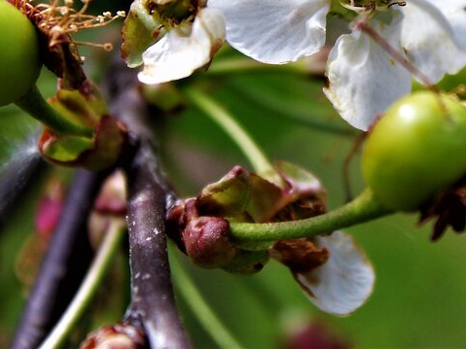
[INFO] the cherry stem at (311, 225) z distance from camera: 4 inches.
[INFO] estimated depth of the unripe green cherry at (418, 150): 4 inches.
